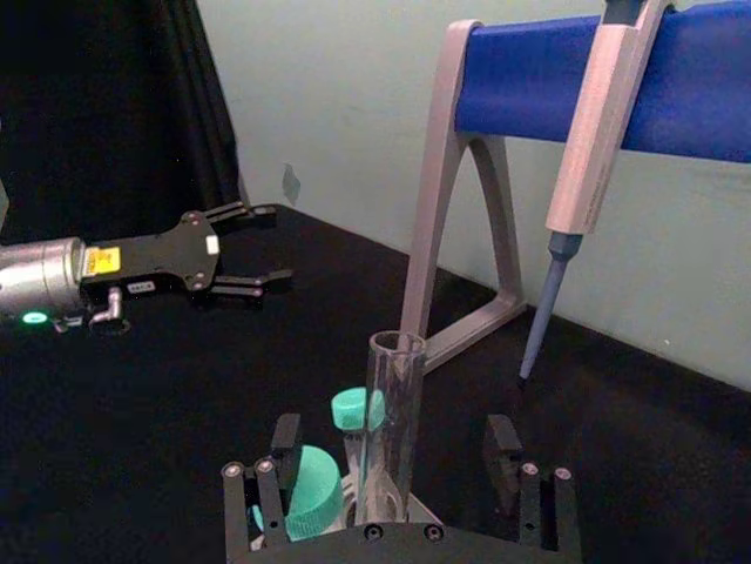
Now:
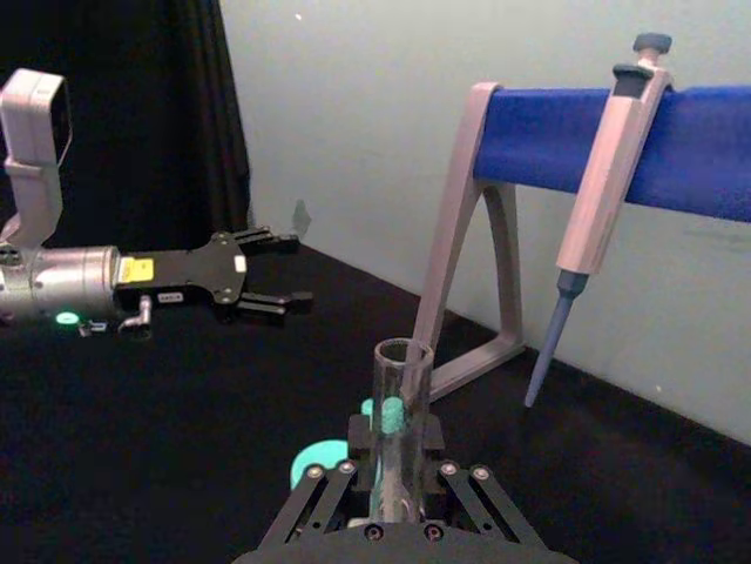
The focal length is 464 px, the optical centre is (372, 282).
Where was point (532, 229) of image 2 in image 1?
[526, 181]
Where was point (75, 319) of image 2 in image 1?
[43, 317]
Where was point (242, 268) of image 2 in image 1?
[214, 249]
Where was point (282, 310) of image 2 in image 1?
[259, 292]
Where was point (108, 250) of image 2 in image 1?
[69, 243]
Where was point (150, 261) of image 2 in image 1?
[116, 250]
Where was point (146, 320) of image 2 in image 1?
[115, 314]
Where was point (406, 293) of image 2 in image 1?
[398, 254]
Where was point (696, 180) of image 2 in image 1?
[702, 118]
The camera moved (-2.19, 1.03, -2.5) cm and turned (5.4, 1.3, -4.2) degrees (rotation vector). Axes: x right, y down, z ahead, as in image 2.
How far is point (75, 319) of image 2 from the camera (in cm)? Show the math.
Same point in image 1: (43, 317)
Lens distortion: small
With the camera's turn undone = (43, 317) rotated by (-5.4, -1.3, 4.2) degrees = (20, 337)
Parallax in x = 20 - 75 = -55 px
Pixels from centre = 20 - 372 = -352 px
Depth = (focal length * move right - pixels from centre * move ahead) / parallax = (464 * (-2.19) - (-352) * (-2.5)) / (-55) = (-1016.16 - 880) / (-55) = -1896.16 / (-55) = 34.5 cm
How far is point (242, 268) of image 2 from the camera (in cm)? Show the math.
Same point in image 1: (214, 249)
Lens distortion: small
With the camera's turn undone = (214, 249) rotated by (-5.4, -1.3, 4.2) degrees = (204, 281)
Parallax in x = 204 - 242 = -38 px
Pixels from centre = 204 - 372 = -168 px
Depth = (focal length * move right - pixels from centre * move ahead) / parallax = (464 * (-2.19) - (-168) * (-2.5)) / (-38) = (-1016.16 - 420) / (-38) = -1436.16 / (-38) = 37.8 cm
